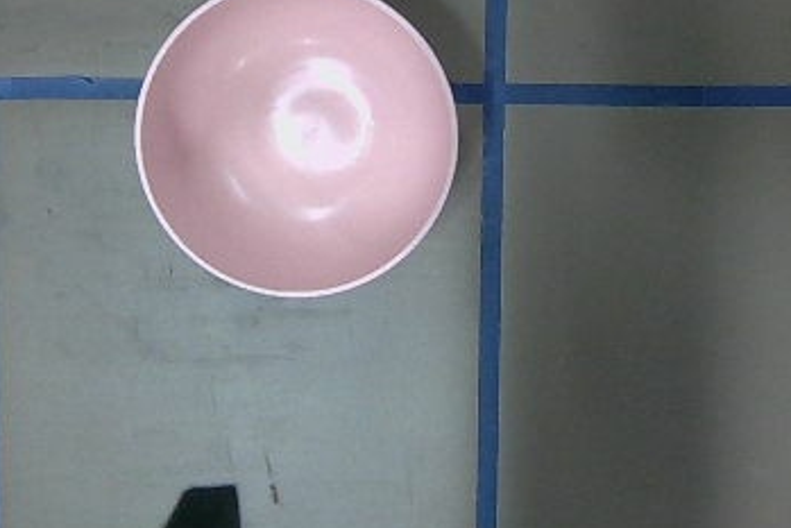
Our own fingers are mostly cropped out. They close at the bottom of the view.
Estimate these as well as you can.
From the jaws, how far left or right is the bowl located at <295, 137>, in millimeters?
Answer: left 94 millimetres
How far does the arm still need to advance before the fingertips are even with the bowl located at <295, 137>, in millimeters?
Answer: 330 millimetres
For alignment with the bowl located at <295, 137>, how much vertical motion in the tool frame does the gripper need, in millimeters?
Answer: up 19 millimetres
